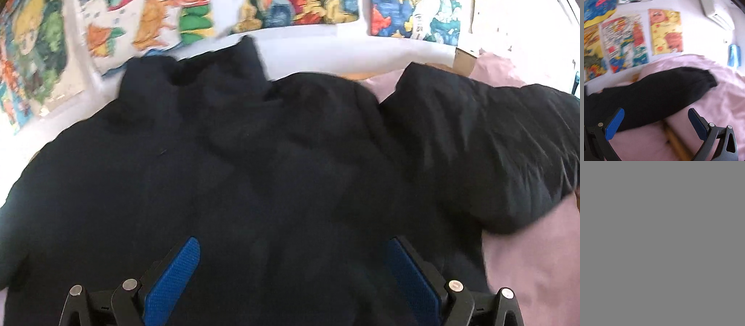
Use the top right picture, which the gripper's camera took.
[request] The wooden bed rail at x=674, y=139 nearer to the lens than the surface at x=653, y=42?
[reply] yes
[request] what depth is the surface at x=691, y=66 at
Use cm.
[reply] approximately 31.7 centimeters
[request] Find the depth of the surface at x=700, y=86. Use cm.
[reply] approximately 16.1 centimeters
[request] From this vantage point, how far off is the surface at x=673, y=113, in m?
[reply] approximately 0.147 meters
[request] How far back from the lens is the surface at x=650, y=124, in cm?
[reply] approximately 16.9 centimeters
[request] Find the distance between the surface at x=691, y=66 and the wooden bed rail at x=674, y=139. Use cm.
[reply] approximately 28.4 centimeters
